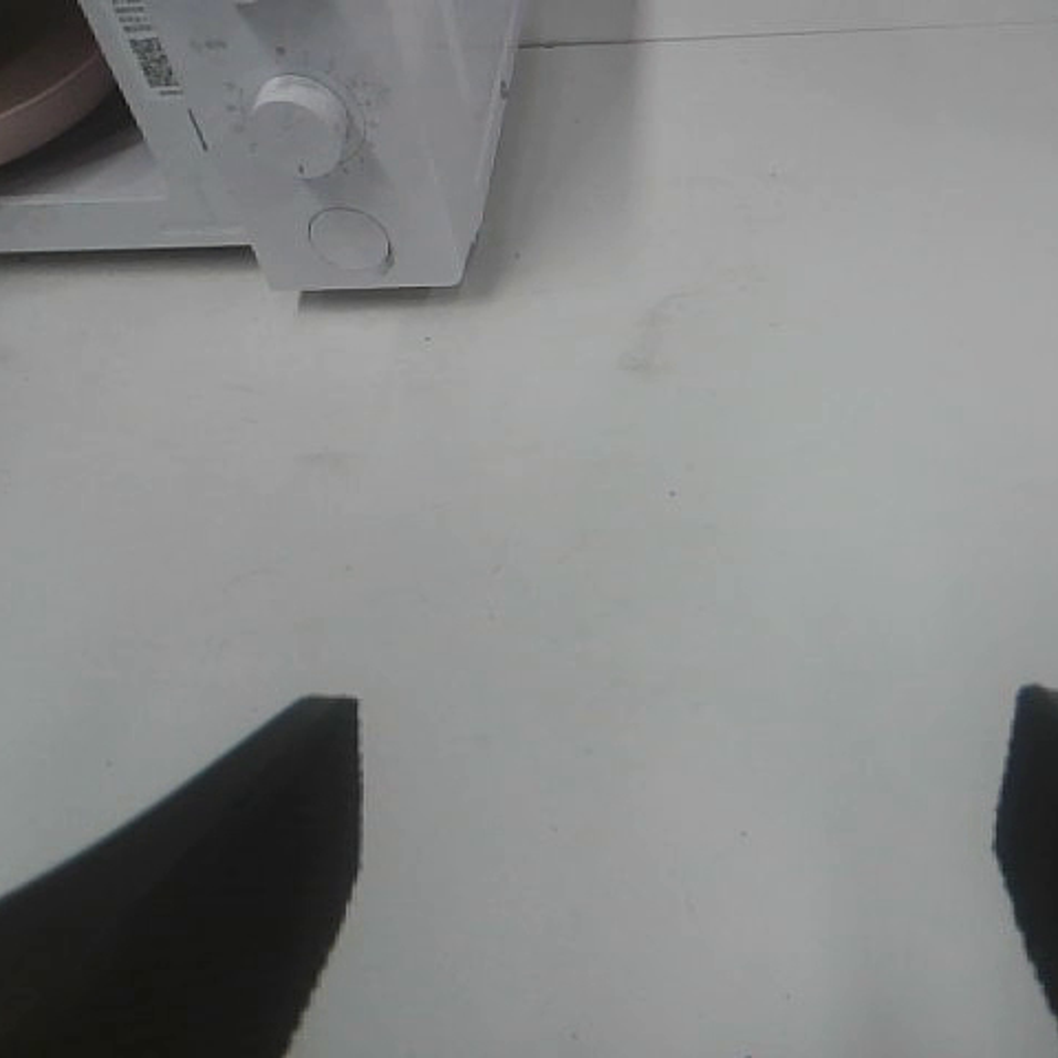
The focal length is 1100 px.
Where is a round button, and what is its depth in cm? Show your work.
Location: (300, 122)
Edges: (280, 167), (321, 85)
Apparent size = √((321 - 280)² + (167 - 85)²) = 92 px
Physical size ≈ 3.7 cm
Distance = focal length × physical size / apparent size = 1100 × 3.7 / 92 = 44.2 cm
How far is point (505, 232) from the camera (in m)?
0.567
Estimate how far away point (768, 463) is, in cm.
46.2
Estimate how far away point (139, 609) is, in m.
0.432
